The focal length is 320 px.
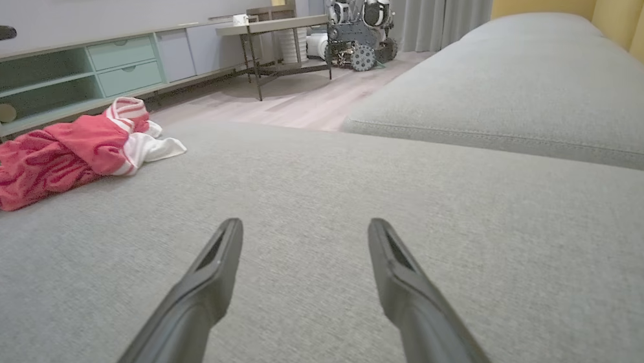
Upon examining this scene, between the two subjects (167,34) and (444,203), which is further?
(167,34)

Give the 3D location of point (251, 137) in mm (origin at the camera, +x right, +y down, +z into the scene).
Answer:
(-94, -58, 421)

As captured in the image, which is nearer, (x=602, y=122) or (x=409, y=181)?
(x=409, y=181)

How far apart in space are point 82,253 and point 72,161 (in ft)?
0.528

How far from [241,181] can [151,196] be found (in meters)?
0.085

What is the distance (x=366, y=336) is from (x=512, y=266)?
0.090m

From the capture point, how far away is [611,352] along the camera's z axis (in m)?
0.127

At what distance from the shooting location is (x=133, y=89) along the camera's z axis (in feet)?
6.428

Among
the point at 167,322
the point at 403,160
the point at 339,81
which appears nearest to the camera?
the point at 167,322

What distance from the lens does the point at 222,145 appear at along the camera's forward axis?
397mm

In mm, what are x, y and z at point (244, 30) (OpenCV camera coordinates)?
(-479, -929, 1986)

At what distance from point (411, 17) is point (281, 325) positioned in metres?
3.843

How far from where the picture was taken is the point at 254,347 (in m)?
0.144

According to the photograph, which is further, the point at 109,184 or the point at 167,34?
the point at 167,34

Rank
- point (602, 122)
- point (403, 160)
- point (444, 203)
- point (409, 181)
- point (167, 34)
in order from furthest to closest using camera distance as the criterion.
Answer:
1. point (167, 34)
2. point (602, 122)
3. point (403, 160)
4. point (409, 181)
5. point (444, 203)

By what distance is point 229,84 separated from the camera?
277.3 centimetres

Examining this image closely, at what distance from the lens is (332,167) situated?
0.993ft

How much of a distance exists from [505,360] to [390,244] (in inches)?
3.33

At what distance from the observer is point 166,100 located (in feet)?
7.987

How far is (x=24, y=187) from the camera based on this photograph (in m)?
0.287

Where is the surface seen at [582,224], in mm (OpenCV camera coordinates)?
(159, 26, 200)

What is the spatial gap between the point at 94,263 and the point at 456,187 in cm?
27.1

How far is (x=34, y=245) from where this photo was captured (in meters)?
0.238
